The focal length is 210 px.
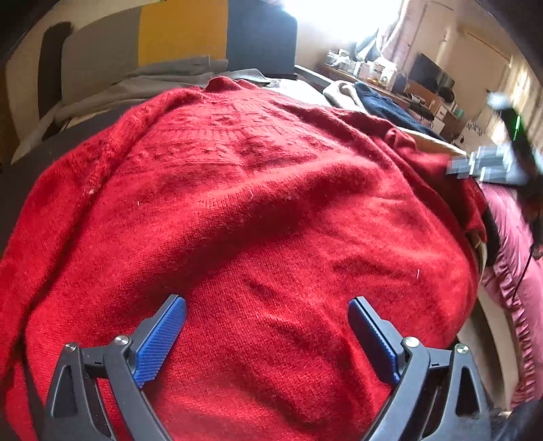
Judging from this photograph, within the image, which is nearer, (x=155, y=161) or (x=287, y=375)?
(x=287, y=375)

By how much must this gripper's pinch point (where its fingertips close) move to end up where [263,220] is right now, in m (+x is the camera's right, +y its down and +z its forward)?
(-0.002, -0.046, 0.015)

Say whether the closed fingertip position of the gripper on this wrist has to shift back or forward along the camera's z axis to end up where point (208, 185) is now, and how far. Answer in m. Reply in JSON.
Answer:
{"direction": "forward", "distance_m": 0.032}

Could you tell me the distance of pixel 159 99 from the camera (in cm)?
21.3

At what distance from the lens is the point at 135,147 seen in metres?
0.182

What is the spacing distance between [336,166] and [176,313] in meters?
0.181

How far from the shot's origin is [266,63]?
0.735m

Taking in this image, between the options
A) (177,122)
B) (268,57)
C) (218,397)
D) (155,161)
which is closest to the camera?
(218,397)

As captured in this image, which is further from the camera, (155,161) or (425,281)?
(155,161)

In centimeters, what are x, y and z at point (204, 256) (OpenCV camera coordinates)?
(-3.8, 1.2, 12.5)

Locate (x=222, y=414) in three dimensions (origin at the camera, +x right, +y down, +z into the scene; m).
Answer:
(-0.022, 0.089, 0.075)

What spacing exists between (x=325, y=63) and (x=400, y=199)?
1.444m

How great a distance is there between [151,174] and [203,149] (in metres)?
0.058

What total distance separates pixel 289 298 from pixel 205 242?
6.2cm

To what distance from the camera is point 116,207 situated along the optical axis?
0.140 meters

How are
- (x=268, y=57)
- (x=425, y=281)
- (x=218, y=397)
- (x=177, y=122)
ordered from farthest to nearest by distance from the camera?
(x=268, y=57)
(x=177, y=122)
(x=425, y=281)
(x=218, y=397)

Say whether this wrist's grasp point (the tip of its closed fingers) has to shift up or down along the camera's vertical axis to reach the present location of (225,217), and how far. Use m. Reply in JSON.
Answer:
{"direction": "up", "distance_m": 0.048}

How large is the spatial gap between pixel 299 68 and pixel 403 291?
113.3 cm

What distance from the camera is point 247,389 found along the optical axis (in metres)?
0.087

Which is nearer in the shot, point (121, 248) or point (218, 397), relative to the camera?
point (218, 397)

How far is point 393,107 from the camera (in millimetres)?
372

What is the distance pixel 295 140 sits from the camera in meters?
0.221

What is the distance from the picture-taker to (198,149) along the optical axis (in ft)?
0.616

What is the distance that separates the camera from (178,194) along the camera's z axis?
0.503 feet

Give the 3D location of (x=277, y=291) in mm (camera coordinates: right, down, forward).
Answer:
(6, 33, 123)

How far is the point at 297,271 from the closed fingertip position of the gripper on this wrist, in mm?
24

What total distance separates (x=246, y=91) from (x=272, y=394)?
42.1 centimetres
